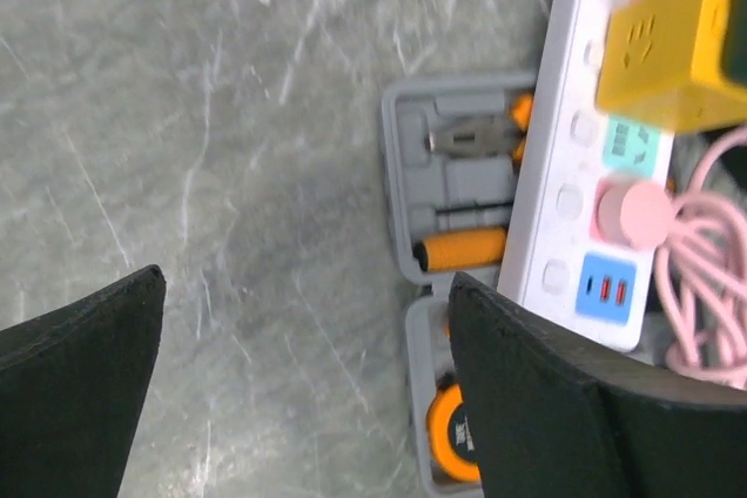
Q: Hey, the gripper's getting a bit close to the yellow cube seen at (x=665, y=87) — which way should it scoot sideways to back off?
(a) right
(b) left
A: (b) left
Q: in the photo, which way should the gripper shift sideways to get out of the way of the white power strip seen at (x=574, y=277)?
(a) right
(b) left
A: (b) left
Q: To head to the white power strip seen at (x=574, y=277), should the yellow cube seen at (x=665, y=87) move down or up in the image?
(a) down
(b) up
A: (a) down
